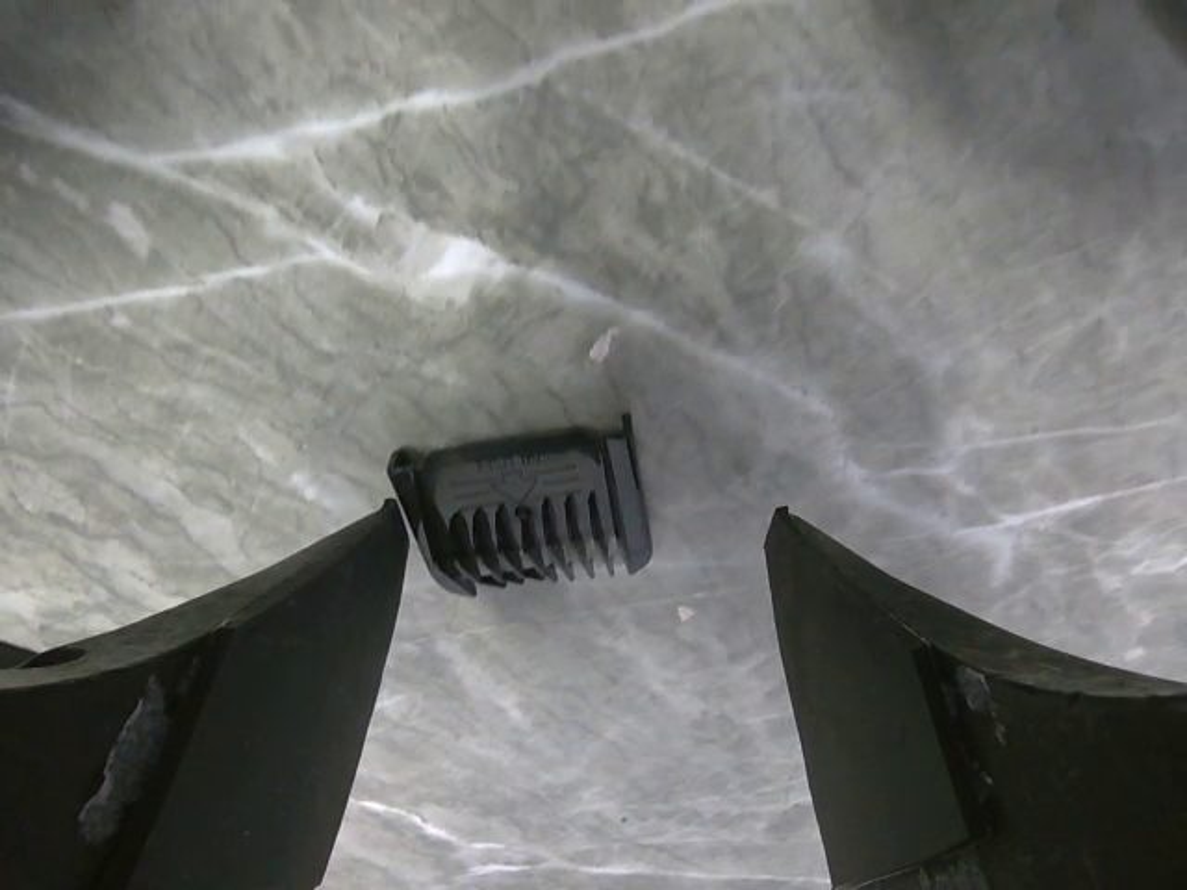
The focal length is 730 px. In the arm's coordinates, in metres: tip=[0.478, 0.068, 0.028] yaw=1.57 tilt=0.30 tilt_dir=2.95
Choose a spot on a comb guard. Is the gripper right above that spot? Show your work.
Comb guard: pixel (523, 507)
Where the gripper would land: (581, 513)
Gap right in the image ≈ -0.012 m
Gap up in the image ≈ 0.002 m
Image right, in the arm's axes = (cos(yaw), sin(yaw)) = (cos(1.57), sin(1.57)) = (0.001, 1.000)
Image up, in the arm's axes = (-sin(yaw), cos(yaw)) = (-1.000, 0.001)
Move = gap right · image right + gap up · image up = -0.012 · (0.001, 1.000) + 0.002 · (-1.000, 0.001) = (-0.002, -0.012) m
Goal = tip + move = (0.478, 0.068) + (-0.002, -0.012) = (0.476, 0.056) m
Length of the move = √((-0.002)² + (-0.012)²) = 0.012 m
Lined up (within 0.02 m)? 0.012 < 0.02, so yes
